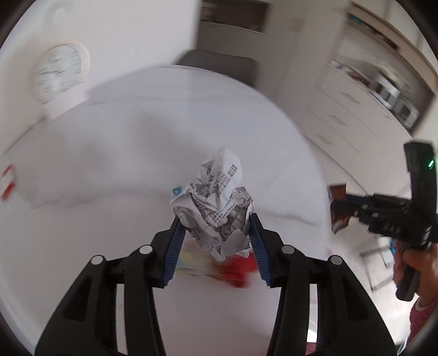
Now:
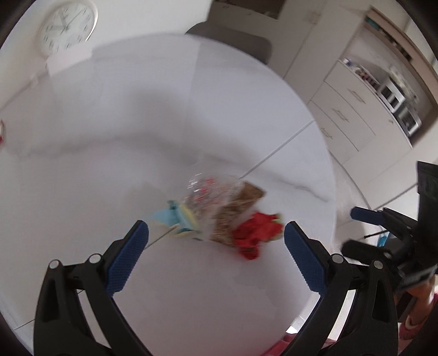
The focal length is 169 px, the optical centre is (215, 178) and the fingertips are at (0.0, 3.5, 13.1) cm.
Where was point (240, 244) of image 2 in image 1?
[229, 277]
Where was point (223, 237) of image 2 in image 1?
[215, 271]
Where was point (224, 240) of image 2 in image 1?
[216, 275]
